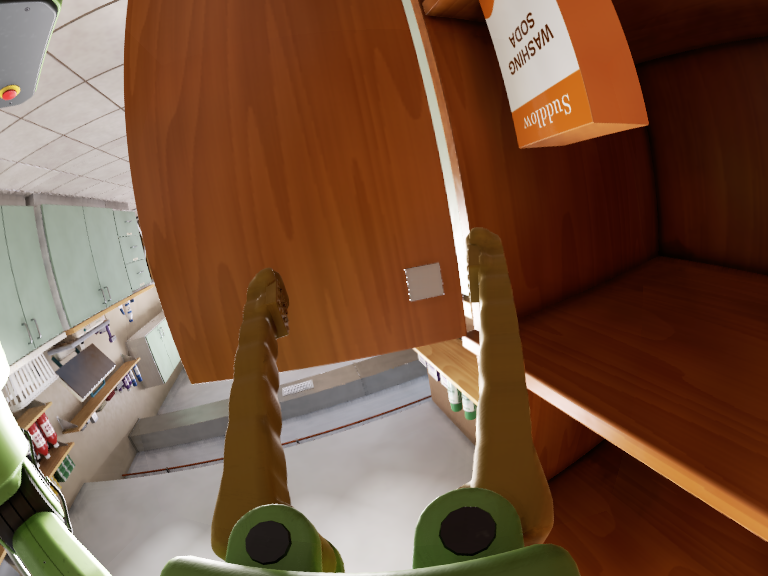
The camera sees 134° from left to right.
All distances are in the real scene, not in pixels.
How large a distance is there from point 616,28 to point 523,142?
132mm

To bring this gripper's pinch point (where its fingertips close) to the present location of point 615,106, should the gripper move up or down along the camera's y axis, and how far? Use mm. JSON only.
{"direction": "up", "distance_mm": 98}

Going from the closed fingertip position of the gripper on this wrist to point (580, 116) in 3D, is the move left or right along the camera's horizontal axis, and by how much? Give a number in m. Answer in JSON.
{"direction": "right", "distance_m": 0.125}

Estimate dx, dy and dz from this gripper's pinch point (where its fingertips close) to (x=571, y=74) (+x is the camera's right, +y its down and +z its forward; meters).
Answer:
(0.120, -0.119, -0.025)

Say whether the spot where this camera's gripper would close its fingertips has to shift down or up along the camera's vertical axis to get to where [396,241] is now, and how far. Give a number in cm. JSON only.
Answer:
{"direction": "up", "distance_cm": 3.4}

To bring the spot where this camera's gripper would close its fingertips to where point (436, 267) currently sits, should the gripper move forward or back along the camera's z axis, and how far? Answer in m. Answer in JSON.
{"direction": "forward", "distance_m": 0.149}

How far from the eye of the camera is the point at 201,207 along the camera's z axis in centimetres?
29.5

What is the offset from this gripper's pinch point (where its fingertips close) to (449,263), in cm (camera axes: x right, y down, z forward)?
(7.1, -1.4, 15.1)

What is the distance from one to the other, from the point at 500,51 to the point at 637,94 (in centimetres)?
13.8

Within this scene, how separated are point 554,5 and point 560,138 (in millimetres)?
103

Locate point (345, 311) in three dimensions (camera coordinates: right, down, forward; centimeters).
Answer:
(-3.9, 2.4, 33.0)

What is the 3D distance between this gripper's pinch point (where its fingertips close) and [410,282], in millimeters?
155

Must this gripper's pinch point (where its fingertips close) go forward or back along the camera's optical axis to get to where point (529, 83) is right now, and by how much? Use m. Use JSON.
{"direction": "forward", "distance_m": 0.029}

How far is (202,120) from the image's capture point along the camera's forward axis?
0.894ft

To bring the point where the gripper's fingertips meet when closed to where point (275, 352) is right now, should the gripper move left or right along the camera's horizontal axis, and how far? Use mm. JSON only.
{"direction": "left", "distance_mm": 37}

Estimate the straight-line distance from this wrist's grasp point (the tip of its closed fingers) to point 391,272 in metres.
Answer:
0.150

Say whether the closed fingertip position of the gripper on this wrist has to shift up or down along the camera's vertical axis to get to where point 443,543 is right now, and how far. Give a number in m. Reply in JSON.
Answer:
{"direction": "down", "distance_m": 0.051}

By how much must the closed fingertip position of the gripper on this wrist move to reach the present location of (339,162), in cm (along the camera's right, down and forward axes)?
(-3.7, -10.8, 12.1)

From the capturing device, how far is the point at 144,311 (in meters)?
3.453

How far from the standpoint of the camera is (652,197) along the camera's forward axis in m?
0.432
